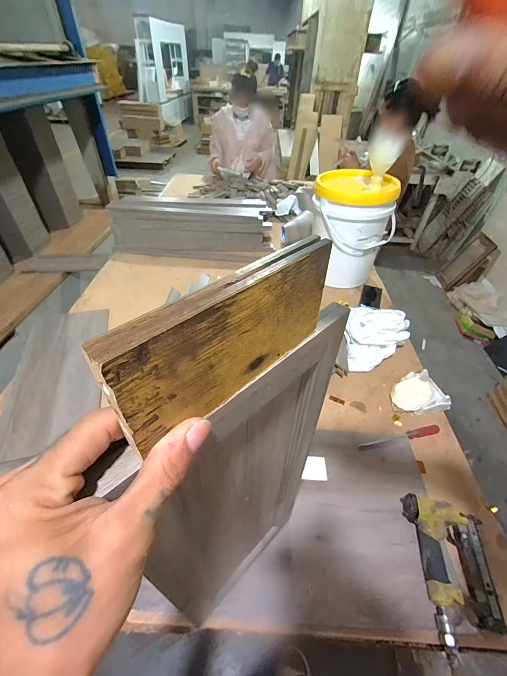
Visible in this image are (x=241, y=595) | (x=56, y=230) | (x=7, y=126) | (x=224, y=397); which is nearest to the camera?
(x=224, y=397)

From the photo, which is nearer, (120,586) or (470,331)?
(120,586)

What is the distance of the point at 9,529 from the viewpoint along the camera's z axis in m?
0.112

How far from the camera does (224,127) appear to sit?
6.761 feet

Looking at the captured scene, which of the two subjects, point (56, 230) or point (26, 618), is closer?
point (26, 618)

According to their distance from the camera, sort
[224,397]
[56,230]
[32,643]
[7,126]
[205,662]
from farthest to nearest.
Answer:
[56,230] > [7,126] > [205,662] > [224,397] > [32,643]

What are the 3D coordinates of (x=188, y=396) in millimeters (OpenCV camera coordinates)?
(-34, 31, 156)

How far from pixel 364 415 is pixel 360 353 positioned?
0.197 meters

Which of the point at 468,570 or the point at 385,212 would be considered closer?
the point at 468,570

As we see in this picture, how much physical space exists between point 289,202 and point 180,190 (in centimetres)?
76.2

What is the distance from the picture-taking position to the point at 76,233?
93.62 inches

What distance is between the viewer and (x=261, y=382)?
20.9cm

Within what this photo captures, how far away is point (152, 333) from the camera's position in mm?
120

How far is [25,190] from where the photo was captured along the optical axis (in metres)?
2.004

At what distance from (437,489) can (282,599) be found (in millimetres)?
410

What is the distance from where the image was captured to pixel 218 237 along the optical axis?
1.465 meters

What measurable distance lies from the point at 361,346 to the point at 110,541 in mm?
898

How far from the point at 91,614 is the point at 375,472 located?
706 millimetres

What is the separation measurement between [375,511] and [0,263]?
7.783 feet

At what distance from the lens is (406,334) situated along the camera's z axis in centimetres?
96.6

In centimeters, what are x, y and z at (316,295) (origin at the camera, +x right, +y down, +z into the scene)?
(4.4, -3.0, 20.9)

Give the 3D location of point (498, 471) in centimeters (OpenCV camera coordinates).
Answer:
(129.1, 70.1, 156.5)

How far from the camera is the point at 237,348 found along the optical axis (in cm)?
16.8
